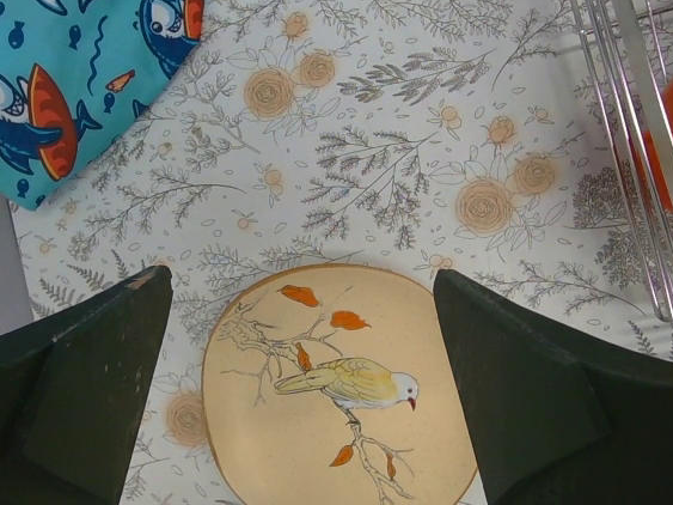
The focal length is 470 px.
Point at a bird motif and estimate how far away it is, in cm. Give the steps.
Position in the image: (356, 382)
Endpoints: (274, 385), (417, 385)
Apparent span = 417 - 274 = 143 px
Real span ≈ 10.5 cm
Depth = focal length · real span / apparent span = 470 · 10.5 / 143 = 34.5 cm
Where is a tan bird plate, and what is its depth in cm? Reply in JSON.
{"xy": [332, 408], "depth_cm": 34.5}
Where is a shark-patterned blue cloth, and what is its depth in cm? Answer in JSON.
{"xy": [65, 29], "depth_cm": 32.7}
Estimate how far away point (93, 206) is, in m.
0.388
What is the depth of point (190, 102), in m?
0.374
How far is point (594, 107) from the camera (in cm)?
32.5
